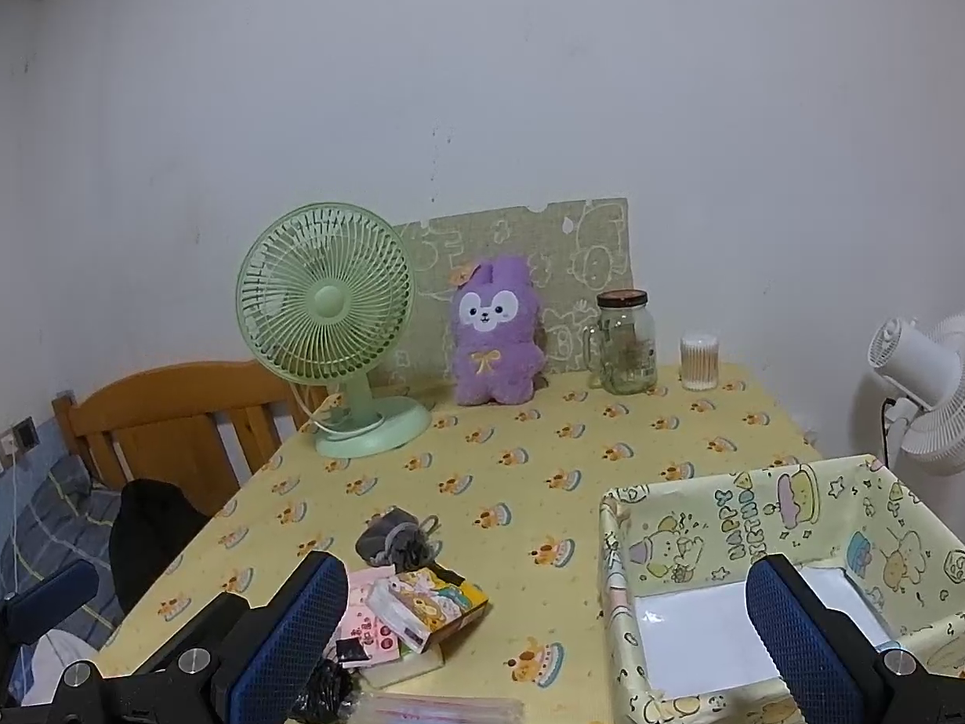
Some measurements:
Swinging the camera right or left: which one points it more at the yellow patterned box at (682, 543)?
right
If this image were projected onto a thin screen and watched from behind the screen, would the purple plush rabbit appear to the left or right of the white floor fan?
right
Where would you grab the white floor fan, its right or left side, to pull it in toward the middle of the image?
left
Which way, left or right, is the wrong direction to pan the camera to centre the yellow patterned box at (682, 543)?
left
